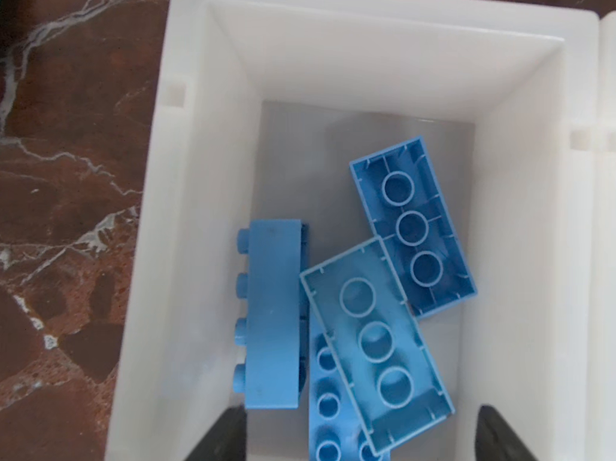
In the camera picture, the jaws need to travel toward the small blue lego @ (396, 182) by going up.
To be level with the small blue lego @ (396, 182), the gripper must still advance 8.7 cm.
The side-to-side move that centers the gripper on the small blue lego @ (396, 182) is 1.6 cm right.
